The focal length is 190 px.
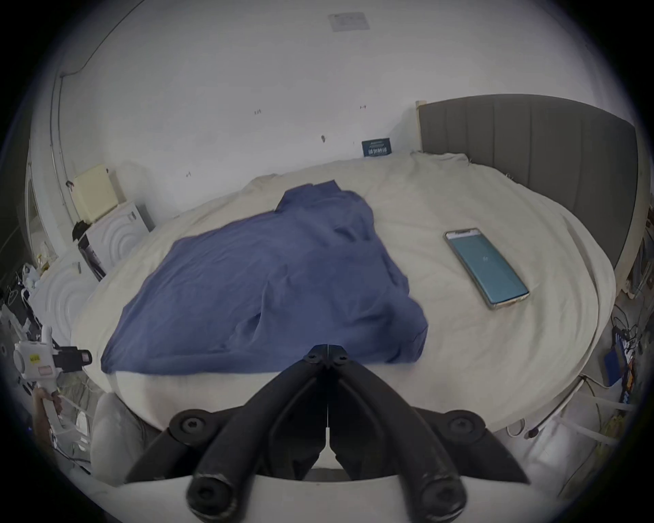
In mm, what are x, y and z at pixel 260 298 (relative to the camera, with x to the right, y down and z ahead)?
(-103, 56, 284)

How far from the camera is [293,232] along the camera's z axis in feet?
1.383

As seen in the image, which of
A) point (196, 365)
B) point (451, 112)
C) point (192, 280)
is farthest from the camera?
point (451, 112)

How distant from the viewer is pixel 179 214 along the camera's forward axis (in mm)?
1248

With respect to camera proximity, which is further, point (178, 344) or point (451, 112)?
point (451, 112)

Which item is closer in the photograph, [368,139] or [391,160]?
[391,160]

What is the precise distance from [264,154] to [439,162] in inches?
38.40

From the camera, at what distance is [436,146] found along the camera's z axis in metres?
0.747

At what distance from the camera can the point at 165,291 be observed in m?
0.355

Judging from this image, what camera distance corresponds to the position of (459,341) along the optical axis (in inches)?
6.41

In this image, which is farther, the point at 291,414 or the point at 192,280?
the point at 192,280

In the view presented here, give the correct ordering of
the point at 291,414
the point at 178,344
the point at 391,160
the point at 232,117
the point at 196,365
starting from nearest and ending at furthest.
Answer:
the point at 291,414 → the point at 196,365 → the point at 178,344 → the point at 391,160 → the point at 232,117

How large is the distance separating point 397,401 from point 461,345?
15.8 cm

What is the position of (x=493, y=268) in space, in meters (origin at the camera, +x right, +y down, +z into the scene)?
(0.240, 0.010, 0.211)

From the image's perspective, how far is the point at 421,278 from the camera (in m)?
0.244

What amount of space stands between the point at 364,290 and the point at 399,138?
1171 millimetres

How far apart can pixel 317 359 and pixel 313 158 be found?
1199 mm

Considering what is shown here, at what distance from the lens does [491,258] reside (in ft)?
0.736

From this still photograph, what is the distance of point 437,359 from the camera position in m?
0.156

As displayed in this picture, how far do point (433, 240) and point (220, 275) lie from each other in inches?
16.15

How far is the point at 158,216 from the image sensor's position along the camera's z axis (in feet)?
4.079

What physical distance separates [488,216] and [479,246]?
0.119 m

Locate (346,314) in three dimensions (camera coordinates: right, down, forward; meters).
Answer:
(0.022, 0.057, 0.206)
